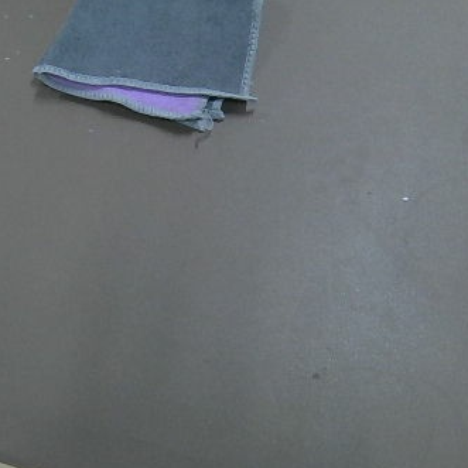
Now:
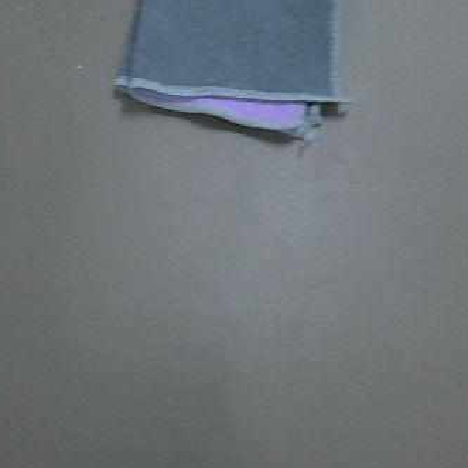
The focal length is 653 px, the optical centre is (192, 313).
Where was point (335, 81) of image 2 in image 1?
[246, 82]
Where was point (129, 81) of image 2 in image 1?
[41, 67]
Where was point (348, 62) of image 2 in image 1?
[265, 68]
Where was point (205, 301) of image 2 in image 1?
[68, 267]
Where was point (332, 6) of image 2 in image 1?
[256, 17]
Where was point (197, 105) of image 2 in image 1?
[102, 93]
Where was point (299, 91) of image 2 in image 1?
[203, 86]
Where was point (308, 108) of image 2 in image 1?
[210, 102]
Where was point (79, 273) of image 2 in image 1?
out of view
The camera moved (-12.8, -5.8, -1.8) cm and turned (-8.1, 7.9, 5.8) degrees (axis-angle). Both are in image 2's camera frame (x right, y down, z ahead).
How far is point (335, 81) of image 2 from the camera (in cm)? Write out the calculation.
Same point in image 1: (246, 82)
Lens distortion: small
Without the rotation = (246, 82) rotated by (8.1, -7.9, -5.8) degrees = (126, -28)
Parallax in x = 126 - 335 = -209 px
Pixels from centre = 126 - 192 = -66 px
Depth = (focal length * move right - pixels from centre * move ahead) / parallax = (653 * (-12.8) - (-66) * (-1.8)) / (-209) = (-8358.4 - 118.8) / (-209) = -8477.2 / (-209) = 40.6 cm
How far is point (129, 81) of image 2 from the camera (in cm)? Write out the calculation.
Same point in image 1: (41, 67)
Lens distortion: small
Without the rotation = (41, 67) rotated by (8.1, -7.9, -5.8) degrees = (-104, -36)
Parallax in x = -104 - 129 = -233 px
Pixels from centre = -104 - 192 = -296 px
Depth = (focal length * move right - pixels from centre * move ahead) / parallax = (653 * (-12.8) - (-296) * (-1.8)) / (-233) = (-8358.4 - 532.8) / (-233) = -8891.2 / (-233) = 38.2 cm
